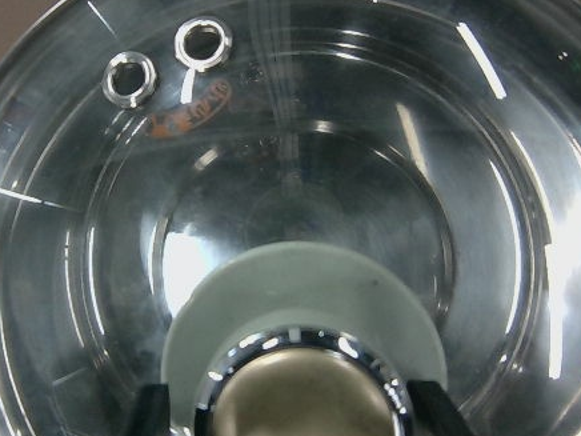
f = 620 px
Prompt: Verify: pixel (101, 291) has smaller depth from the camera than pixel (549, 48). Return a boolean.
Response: false

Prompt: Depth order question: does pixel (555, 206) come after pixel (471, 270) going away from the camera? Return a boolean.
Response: false

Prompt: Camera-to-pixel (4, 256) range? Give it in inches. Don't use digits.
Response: eight inches

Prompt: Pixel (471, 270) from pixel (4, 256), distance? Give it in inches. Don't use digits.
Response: seven inches

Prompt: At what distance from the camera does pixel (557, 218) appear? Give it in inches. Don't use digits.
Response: eight inches

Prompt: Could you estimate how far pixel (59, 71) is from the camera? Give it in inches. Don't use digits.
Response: seven inches

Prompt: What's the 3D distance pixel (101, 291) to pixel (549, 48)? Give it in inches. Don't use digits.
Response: seven inches

